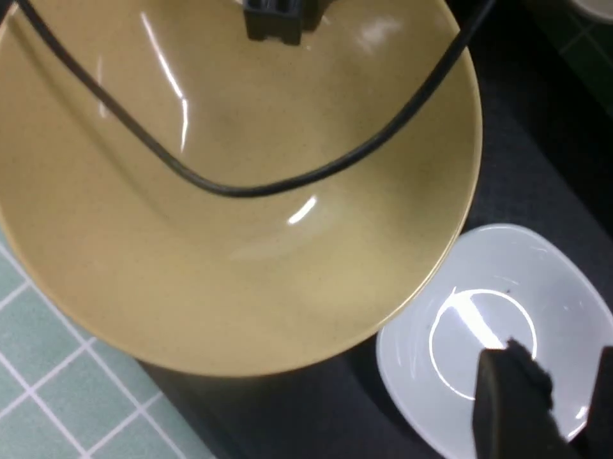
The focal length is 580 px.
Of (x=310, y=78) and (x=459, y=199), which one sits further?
(x=310, y=78)

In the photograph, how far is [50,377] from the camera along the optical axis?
336mm

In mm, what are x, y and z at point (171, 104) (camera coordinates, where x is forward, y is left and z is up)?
(333, 76, 70)

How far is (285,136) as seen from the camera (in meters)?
0.340

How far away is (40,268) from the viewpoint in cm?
26.1

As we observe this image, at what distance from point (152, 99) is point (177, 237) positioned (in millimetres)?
78

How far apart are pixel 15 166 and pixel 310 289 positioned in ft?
0.491

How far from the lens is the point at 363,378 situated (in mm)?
338

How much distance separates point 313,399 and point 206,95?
0.610ft

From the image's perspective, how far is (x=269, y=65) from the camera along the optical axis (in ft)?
1.087

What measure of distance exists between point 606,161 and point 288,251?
20.4 centimetres

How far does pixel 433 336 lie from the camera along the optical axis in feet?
1.099

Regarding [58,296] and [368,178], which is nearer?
[58,296]

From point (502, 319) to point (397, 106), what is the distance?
0.141m

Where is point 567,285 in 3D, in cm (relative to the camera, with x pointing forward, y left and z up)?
(32.1, -14.8, -3.2)

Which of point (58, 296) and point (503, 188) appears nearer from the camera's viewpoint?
point (58, 296)

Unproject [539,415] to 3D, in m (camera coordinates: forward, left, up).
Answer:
(0.084, -0.034, -0.028)

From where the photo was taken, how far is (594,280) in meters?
0.347

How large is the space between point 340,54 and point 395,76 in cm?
3.4

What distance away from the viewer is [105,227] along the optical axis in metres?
0.298

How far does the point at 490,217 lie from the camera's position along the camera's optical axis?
13.72 inches
